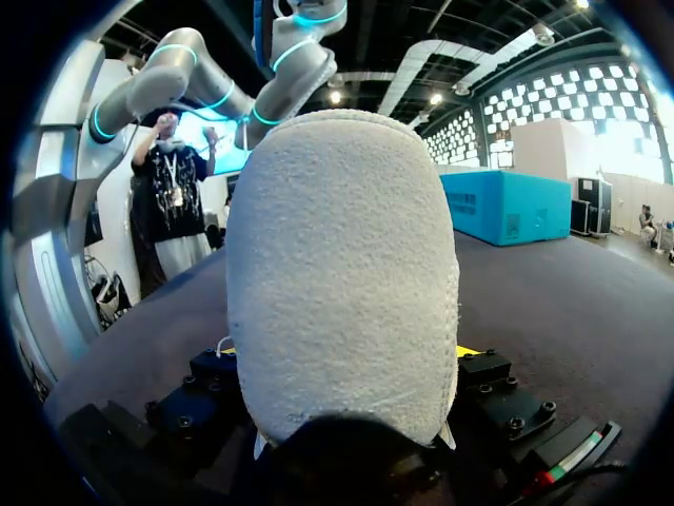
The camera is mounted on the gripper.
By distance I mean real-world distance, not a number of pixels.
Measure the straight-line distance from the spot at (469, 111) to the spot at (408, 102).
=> Somewhere around 2007 millimeters.
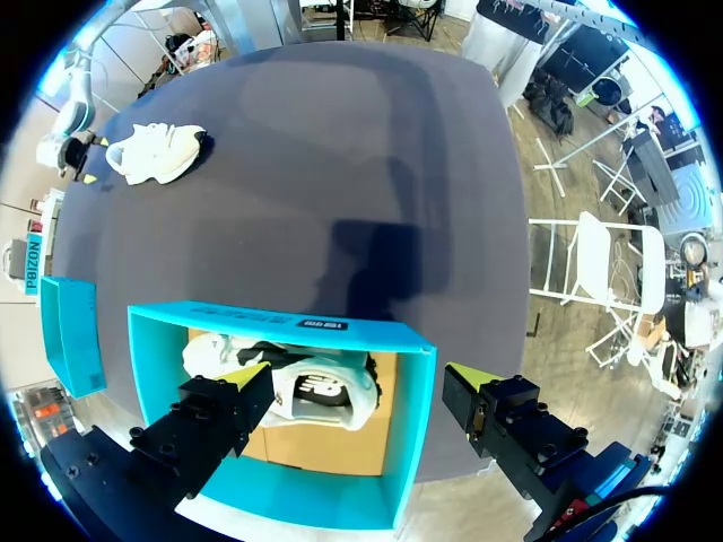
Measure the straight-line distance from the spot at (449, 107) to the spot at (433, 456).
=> Somewhere around 666 millimeters.
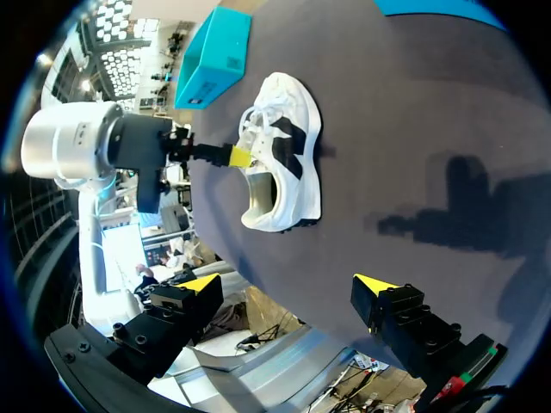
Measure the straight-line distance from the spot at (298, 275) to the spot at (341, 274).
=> Somewhere around 112 millimeters.
